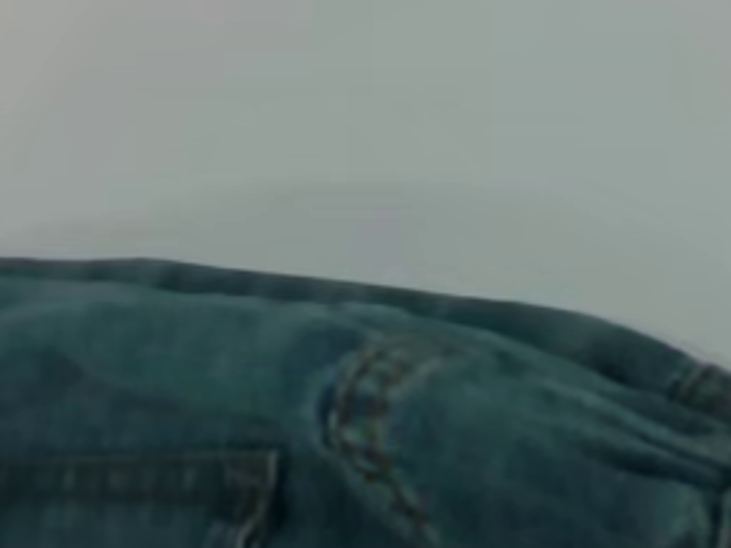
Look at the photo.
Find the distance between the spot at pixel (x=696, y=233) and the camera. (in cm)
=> Looks like 32 centimeters.
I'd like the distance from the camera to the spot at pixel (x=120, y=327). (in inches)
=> About 14 inches from the camera.
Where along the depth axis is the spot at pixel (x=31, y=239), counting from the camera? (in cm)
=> Roughly 41 centimeters from the viewpoint.
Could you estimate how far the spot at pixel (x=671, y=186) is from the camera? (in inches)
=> The camera is 13 inches from the spot at pixel (x=671, y=186).
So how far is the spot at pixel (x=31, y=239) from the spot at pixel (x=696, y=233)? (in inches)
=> Around 7 inches.
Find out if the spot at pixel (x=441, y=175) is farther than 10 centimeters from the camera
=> yep
